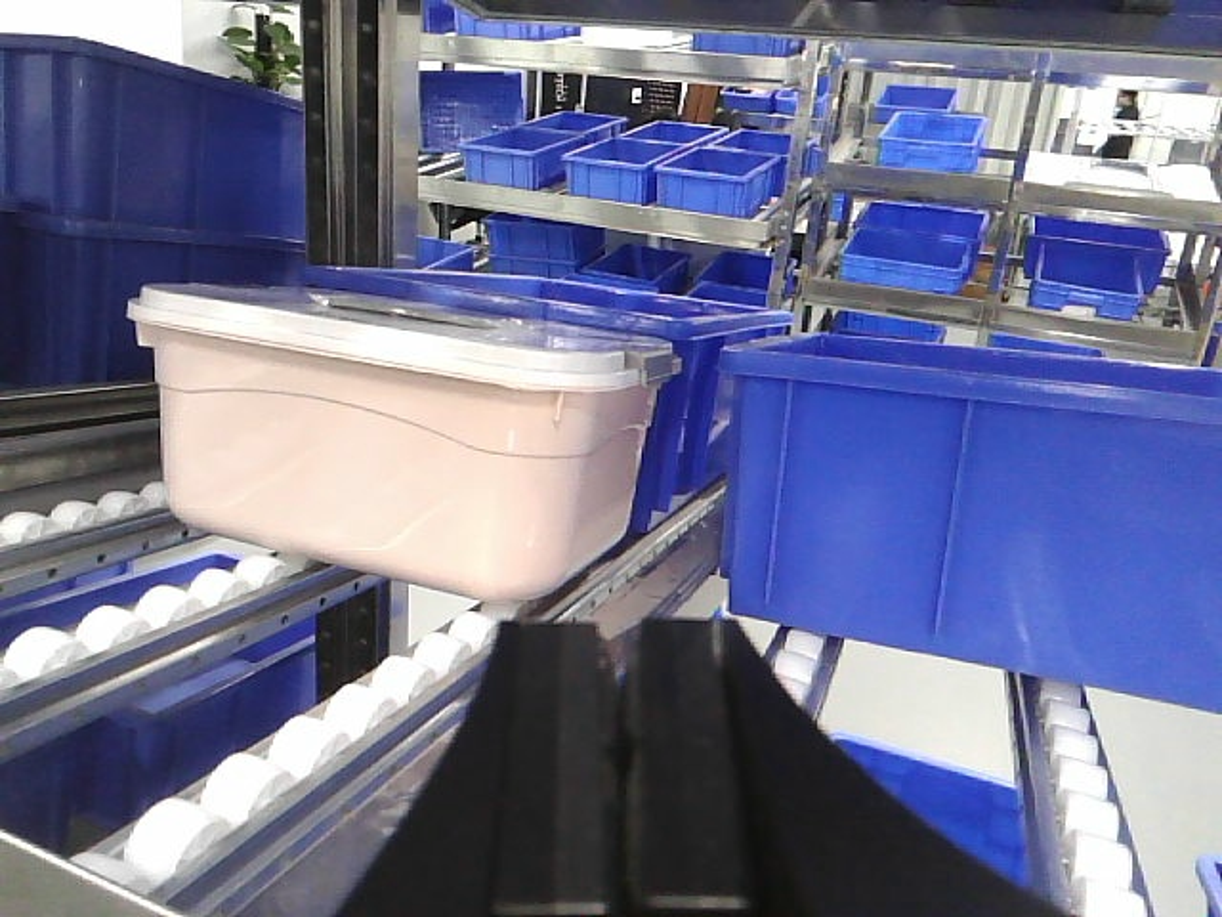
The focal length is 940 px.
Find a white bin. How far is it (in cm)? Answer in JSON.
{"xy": [392, 449], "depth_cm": 52.9}
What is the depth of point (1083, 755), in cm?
47.9
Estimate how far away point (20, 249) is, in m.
0.833
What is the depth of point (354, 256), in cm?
92.9
